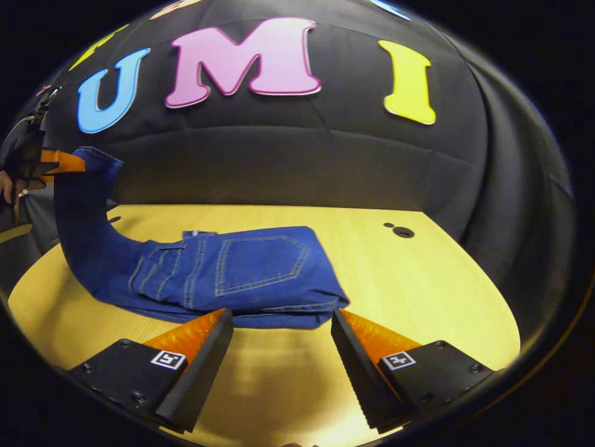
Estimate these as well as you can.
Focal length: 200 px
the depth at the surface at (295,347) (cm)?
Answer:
Around 16.9cm
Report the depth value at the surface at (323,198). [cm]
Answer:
Around 51.0cm
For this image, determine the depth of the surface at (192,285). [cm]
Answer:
Around 20.5cm
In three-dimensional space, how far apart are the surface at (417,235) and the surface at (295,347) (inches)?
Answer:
Around 14.7in
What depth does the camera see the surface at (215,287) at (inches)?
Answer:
Around 8.1in
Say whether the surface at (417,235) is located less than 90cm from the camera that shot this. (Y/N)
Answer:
Y
